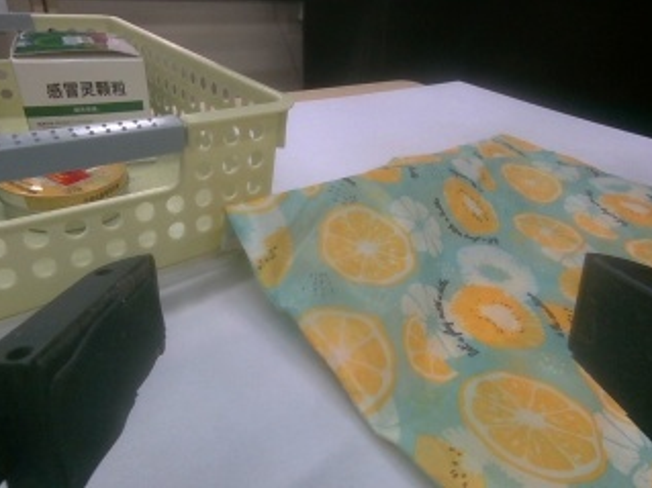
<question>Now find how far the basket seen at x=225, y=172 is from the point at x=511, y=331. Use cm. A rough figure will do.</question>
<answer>~16 centimeters</answer>
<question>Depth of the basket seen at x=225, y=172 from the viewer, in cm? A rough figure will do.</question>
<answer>~22 centimeters</answer>
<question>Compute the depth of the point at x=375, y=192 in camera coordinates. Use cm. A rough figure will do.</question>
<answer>~25 centimeters</answer>
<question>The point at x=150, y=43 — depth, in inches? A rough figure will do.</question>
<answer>~13 inches</answer>
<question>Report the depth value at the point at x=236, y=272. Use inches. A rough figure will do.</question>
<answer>~9 inches</answer>
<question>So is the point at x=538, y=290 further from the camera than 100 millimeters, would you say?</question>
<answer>yes</answer>
